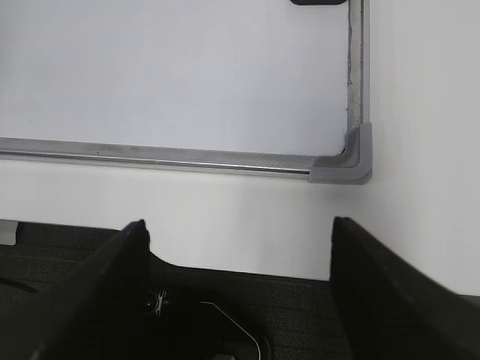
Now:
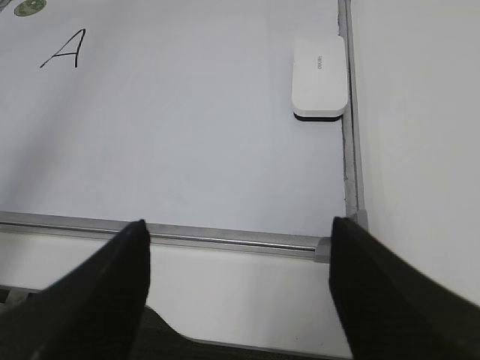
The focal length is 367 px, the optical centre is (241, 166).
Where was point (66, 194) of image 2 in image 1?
[22, 111]
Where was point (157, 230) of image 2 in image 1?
[131, 153]
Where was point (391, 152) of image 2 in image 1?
[407, 45]
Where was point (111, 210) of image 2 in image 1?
[76, 129]
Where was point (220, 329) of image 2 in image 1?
[209, 256]
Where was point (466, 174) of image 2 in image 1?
out of view
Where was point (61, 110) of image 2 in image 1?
out of view
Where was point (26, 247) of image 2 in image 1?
out of view
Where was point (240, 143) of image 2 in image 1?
[222, 39]
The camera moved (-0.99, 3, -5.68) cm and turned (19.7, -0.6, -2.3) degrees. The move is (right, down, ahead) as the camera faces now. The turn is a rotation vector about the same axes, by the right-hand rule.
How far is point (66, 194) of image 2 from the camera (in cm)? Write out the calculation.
Match in image 1: (22, 111)
Lens distortion: small
With the camera's turn undone = (22, 111) rotated by (-19.7, 0.6, 2.3) degrees = (26, 230)
Disparity in x = 26 - 66 = -40 px
Pixels from centre = 26 - 241 = -215 px
Depth = (focal length * move right - pixels from centre * move ahead) / disparity = (367 * (-0.99) - (-215) * (-5.68)) / (-40) = (-363.33 - 1221.2) / (-40) = -1584.53 / (-40) = 39.6 cm
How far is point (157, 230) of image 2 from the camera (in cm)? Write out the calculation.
Match in image 1: (131, 153)
Lens distortion: small
With the camera's turn undone = (131, 153) rotated by (-19.7, 0.6, 2.3) degrees = (128, 278)
Disparity in y = 278 - 230 = 48 px
Pixels from centre = 278 - 166 = 112 px
Depth = (focal length * move down - pixels from centre * move ahead) / disparity = (367 * 3 - 112 * (-5.68)) / 48 = (1101 - (-636.16)) / 48 = 1737.16 / 48 = 36.2 cm
